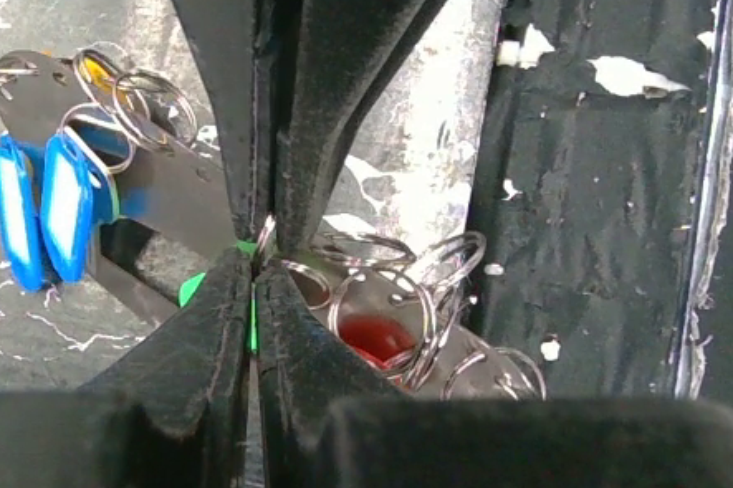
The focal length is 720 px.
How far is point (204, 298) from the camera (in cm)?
11.3
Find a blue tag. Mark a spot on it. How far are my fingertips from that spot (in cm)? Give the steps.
Where the fingertips would meet: pixel (251, 266), depth: about 14.9 cm
Blue tag: pixel (20, 232), depth: about 19.1 cm
Forward = object depth - fingertip depth = 19.1 - 14.9 = 4.2 cm
Right of the fingertips: about -6.2 cm
Down from the fingertips: about -0.4 cm
Straight-line distance = sqrt(forward^2 + right^2 + down^2) = sqrt(4.2^2 + (-6.2)^2 + (-0.4)^2) = 7.5 cm
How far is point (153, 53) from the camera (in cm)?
22.6
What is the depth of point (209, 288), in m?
0.118
